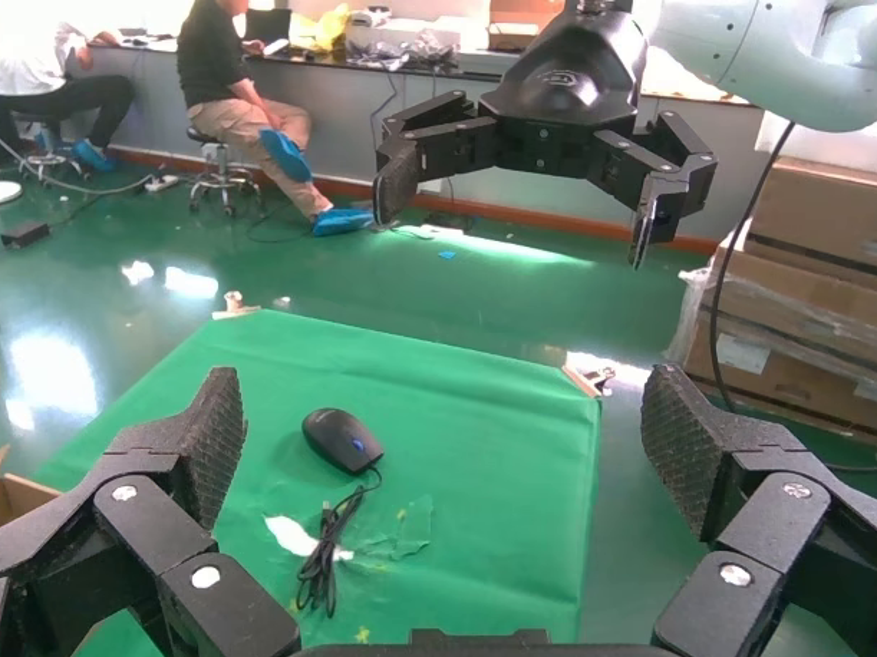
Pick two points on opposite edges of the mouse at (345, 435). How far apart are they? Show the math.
Actual size ~ 6.4 cm
Edge pixels: (324, 457), (361, 420)
Size in the image = sqrt((361 - 324)**2 + (457 - 420)**2) = 52 px
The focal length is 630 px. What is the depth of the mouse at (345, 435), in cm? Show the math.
Depth = focal length * actual size / size in the image = 630 * 6.4 / 52 = 77.5 cm
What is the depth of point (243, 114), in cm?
279.9
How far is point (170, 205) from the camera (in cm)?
328.7
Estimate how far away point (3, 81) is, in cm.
310.5
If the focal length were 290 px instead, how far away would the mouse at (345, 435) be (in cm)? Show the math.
Depth = focal length * actual size / size in the image = 290 * 6.4 / 52 = 35.7 cm
